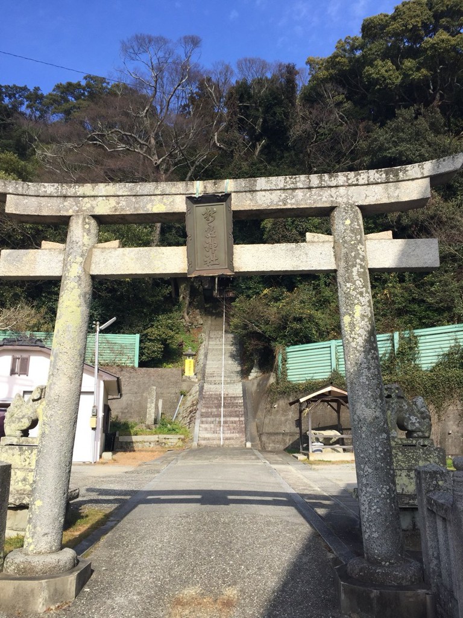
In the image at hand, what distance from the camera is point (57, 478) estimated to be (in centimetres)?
455

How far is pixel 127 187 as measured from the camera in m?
5.49

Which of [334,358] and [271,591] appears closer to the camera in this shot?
[271,591]

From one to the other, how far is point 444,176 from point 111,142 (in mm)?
30669

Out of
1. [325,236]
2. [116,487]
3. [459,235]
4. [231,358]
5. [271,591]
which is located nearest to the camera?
[271,591]

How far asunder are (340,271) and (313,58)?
34.3 metres

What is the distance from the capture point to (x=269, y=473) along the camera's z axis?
40.3ft

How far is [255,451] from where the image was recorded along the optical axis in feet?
61.9

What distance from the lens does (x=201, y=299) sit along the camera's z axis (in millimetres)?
37469

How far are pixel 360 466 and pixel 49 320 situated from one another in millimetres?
25517

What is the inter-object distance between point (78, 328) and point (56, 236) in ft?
76.2

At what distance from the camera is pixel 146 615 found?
3.87 metres

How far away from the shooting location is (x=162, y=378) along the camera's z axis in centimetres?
2552

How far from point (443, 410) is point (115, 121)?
29.3 metres

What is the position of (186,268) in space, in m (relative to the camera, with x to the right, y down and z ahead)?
(-0.56, -0.51, 5.32)

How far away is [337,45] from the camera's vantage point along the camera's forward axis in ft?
99.7

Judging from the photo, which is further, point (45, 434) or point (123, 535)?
point (123, 535)

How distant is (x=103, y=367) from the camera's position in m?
24.5

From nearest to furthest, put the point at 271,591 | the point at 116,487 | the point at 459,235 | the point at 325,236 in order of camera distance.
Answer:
the point at 271,591, the point at 325,236, the point at 116,487, the point at 459,235

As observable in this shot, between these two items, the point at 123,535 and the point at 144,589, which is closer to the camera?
the point at 144,589

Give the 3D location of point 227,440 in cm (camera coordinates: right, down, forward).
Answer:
(-19, 643, 2075)

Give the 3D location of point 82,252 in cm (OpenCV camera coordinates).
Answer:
(-187, -71, 532)

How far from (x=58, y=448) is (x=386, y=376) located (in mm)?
15279
